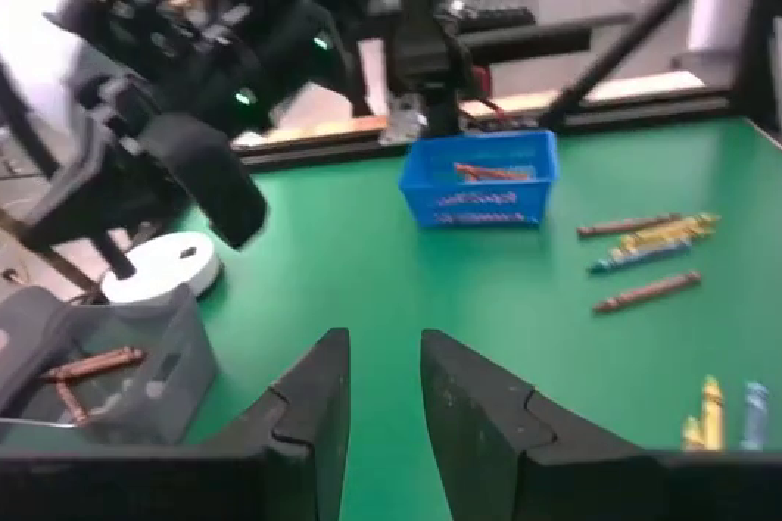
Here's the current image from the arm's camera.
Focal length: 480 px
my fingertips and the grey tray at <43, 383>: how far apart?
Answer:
44 cm.
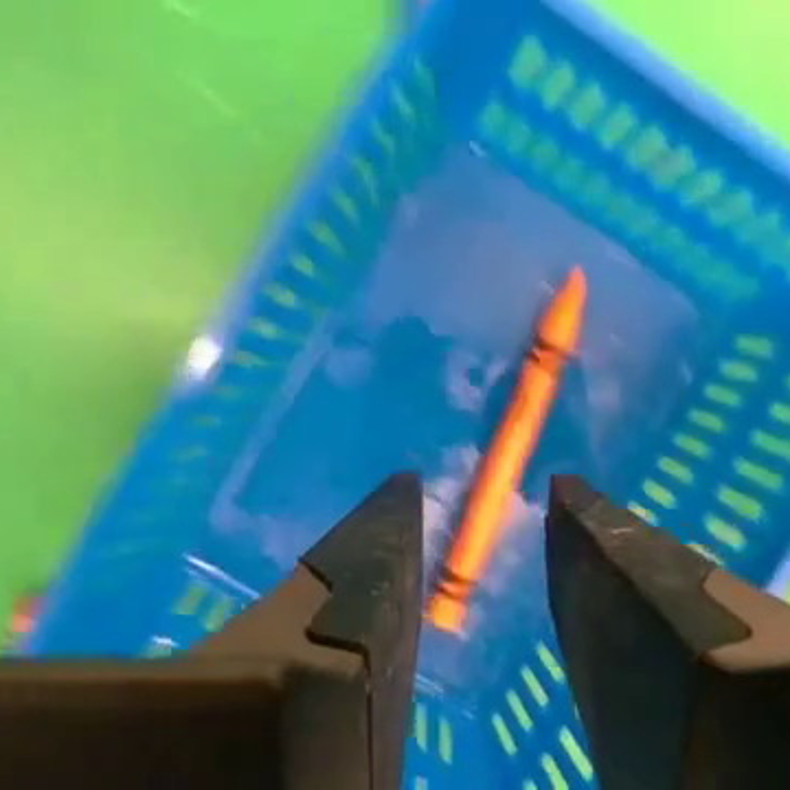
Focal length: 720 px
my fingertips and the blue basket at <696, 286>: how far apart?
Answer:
10 cm.
